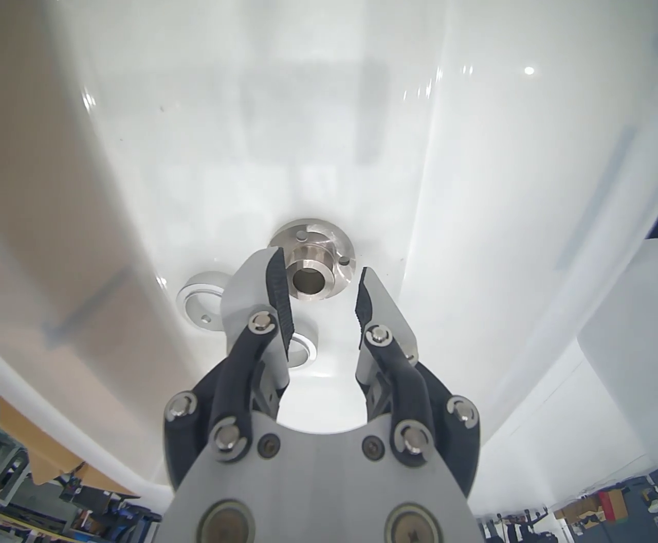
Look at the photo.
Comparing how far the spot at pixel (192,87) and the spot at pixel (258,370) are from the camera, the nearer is the spot at pixel (258,370).
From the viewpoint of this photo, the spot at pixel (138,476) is 15.4 cm away.
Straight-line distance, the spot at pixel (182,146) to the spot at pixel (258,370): 11.8 cm.
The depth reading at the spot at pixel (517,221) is 14.0 cm.
